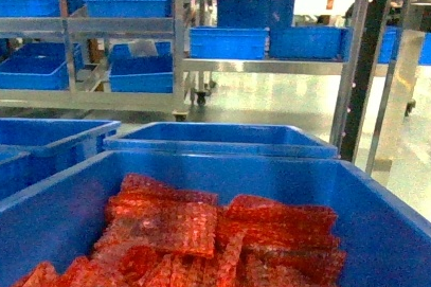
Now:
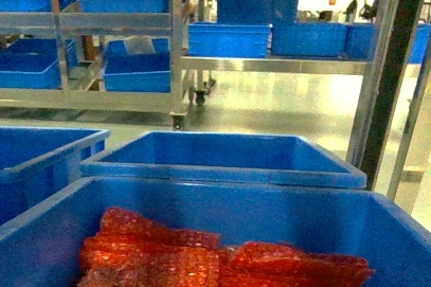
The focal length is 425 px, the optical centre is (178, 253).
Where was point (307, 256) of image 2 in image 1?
[286, 206]
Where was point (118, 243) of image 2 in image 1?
[135, 200]
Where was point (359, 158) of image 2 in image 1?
[339, 142]
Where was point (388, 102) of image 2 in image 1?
[361, 93]
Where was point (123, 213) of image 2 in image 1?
[139, 178]
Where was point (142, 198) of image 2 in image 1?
[154, 167]
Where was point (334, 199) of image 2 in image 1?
[310, 167]
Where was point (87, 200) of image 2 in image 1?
[110, 167]
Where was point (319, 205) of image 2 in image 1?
[298, 172]
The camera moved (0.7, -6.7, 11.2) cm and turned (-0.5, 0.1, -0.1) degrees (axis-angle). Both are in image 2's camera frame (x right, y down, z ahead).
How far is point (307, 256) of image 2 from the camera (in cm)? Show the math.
Same point in image 1: (286, 206)
Lens distortion: small
Without the rotation = (286, 206) rotated by (0.5, -0.1, 0.1) degrees = (285, 202)
Parallax in y = 202 - 256 = -54 px
Pixels from centre = 202 - 253 = -51 px
Depth = (focal length · move down - pixels from centre · move ahead) / parallax = (425 · (-6.7) - (-51) · 11.2) / (-54) = (-2847.5 - (-571.2)) / (-54) = -2276.3 / (-54) = 42.2 cm
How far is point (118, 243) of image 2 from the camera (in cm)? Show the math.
Same point in image 1: (135, 200)
Lens distortion: small
Without the rotation = (135, 200) rotated by (0.5, -0.1, 0.1) degrees = (134, 196)
Parallax in y = 196 - 243 = -47 px
Pixels from centre = 196 - 253 = -57 px
Depth = (focal length · move down - pixels from centre · move ahead) / parallax = (425 · (-6.7) - (-57) · 11.2) / (-47) = (-2847.5 - (-638.4)) / (-47) = -2209.1 / (-47) = 47.0 cm
